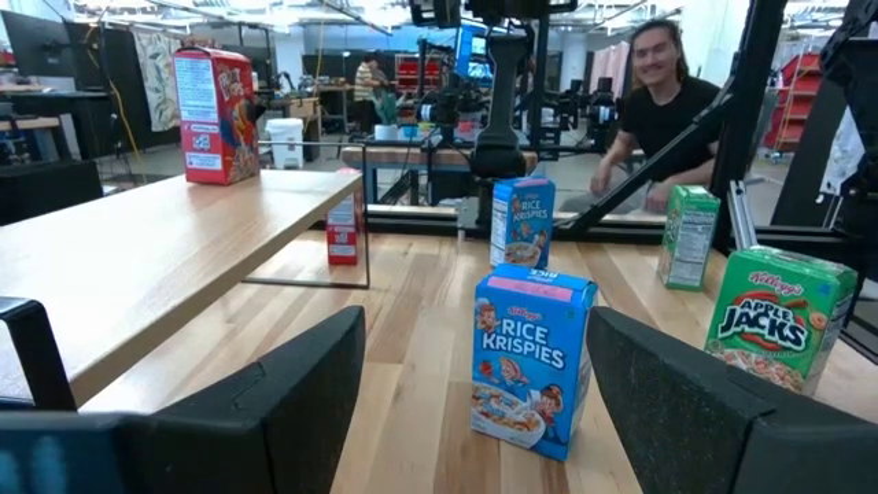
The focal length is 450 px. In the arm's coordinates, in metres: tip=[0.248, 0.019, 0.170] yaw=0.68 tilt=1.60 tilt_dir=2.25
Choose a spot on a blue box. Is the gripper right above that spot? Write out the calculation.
Blue box: pixel (532, 360)
Spot straight below the gripper: below the image
Gap right in the image ≈ 0.049 m
Gap up in the image ≈ 0.157 m
Image right, in the arm's axes = (cos(yaw), sin(yaw)) = (cos(0.68), sin(0.68)) = (0.778, 0.629)
Image up, in the arm's axes = (-sin(yaw), cos(yaw)) = (-0.629, 0.778)
Move = gap right × image right + gap up × image up = 0.049 × (0.778, 0.629) + 0.157 × (-0.629, 0.778) = (-0.061, 0.153) m
New position = tip + move = (0.248, 0.019) + (-0.061, 0.153) = (0.187, 0.172) m
Length of the move = √((-0.061)² + 0.153²) = 0.165 m
Lined up (within 0.02 m)? 0.165 ≥ 0.02, so no
